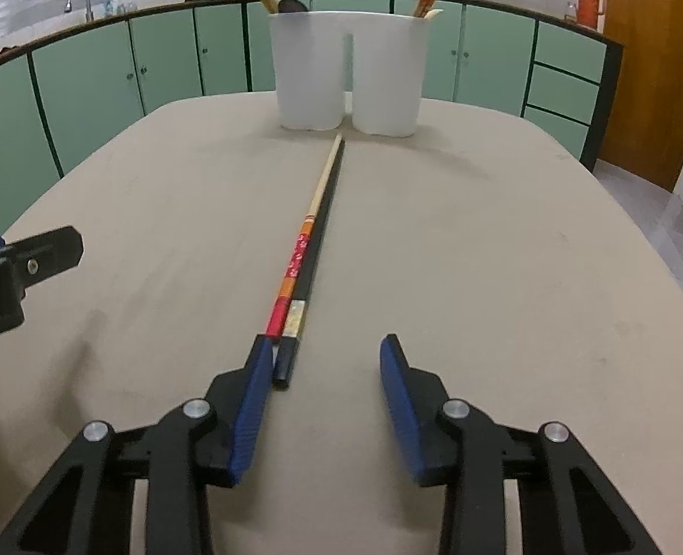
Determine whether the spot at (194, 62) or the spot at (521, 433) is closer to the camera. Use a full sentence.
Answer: The nearer to the camera, of the spot at (194, 62) and the spot at (521, 433), is the spot at (521, 433).
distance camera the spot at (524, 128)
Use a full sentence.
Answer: The depth of the spot at (524, 128) is 37.7 centimetres.
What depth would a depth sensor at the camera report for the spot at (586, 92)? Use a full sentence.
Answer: From where the picture was taken, the spot at (586, 92) is about 117.5 centimetres away.
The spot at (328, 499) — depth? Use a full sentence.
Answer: The distance from the camera to the spot at (328, 499) comes out to 9.7 centimetres.
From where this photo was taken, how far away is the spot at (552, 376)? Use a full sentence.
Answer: Measured from the camera, the spot at (552, 376) is 12.9 centimetres away.
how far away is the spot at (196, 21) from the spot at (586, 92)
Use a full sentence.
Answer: In the real scene, the spot at (586, 92) and the spot at (196, 21) are separated by 201.7 centimetres, point to point.
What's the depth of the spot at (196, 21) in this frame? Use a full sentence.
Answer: As far as I can tell, the spot at (196, 21) is 132.3 centimetres from the camera.
